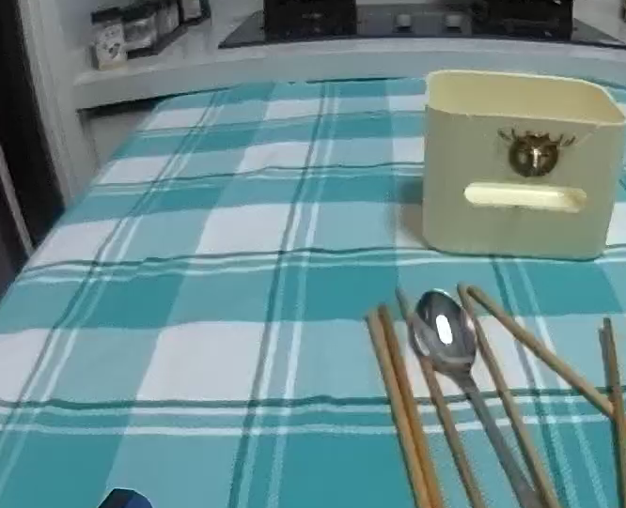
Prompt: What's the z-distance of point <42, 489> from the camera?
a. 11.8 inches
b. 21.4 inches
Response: a

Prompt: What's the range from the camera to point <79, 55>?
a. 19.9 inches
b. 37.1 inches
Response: b

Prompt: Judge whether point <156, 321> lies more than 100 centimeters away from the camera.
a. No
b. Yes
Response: a

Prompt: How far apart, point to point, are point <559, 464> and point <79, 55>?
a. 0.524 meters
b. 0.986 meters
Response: b

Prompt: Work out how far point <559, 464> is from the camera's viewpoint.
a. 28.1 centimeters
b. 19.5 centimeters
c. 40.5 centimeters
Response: a

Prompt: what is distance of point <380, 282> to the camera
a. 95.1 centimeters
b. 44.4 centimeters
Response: b

